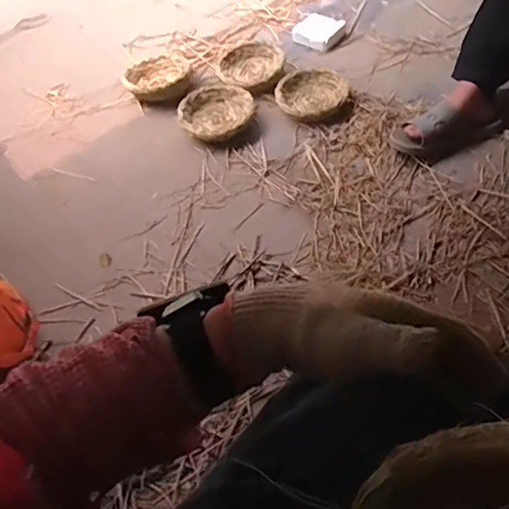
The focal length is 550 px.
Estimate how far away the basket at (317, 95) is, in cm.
142.4
